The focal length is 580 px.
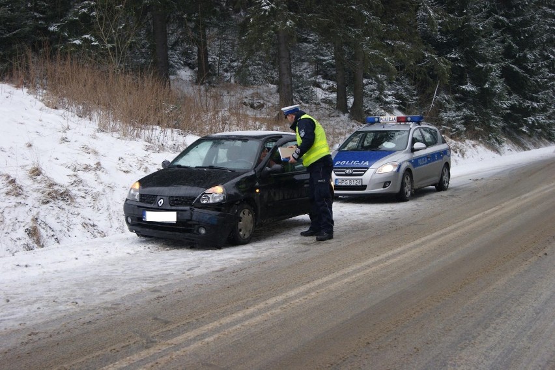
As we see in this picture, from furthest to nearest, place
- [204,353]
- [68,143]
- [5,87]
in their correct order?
[5,87]
[68,143]
[204,353]

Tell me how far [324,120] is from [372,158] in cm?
1105

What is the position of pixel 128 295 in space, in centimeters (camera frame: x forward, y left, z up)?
(588, 150, -111)

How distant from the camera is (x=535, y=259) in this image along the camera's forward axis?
717cm

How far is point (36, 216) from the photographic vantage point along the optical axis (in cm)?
878

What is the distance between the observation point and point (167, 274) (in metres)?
6.70

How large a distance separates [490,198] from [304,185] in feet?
17.1

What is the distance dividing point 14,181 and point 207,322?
18.9 feet

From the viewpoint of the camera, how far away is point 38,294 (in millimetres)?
5926

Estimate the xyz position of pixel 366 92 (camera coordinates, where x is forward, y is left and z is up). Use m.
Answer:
(27.02, -4.13, 4.29)

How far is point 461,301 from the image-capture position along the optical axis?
554 cm

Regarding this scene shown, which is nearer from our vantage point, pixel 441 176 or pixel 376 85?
pixel 441 176

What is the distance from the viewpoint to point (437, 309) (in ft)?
17.5

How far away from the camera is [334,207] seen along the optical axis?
12336 millimetres

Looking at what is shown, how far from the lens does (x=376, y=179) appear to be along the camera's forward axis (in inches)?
496

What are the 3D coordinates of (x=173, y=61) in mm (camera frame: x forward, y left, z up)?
(28047, 5005, 5962)

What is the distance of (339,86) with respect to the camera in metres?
25.1

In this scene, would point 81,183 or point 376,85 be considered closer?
point 81,183

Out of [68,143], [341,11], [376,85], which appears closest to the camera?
[68,143]

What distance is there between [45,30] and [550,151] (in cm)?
2569

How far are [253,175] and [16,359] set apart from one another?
190 inches

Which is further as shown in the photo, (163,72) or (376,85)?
(376,85)

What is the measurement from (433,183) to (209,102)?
7602 millimetres
